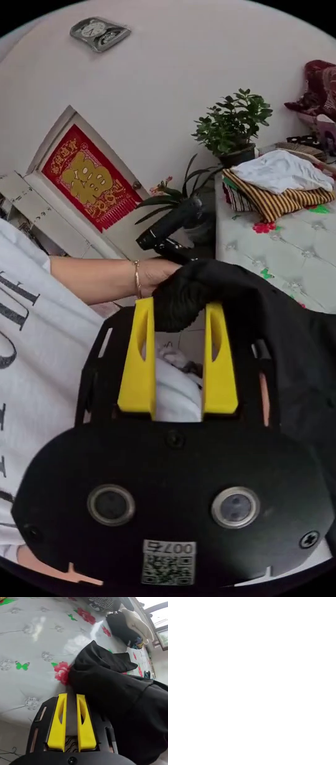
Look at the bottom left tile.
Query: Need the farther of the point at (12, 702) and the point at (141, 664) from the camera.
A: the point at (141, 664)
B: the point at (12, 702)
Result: A
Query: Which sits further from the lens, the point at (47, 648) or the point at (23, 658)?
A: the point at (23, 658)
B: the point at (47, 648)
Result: B
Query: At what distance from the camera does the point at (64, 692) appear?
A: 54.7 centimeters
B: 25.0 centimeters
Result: B
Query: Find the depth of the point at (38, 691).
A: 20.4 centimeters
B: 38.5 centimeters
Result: A
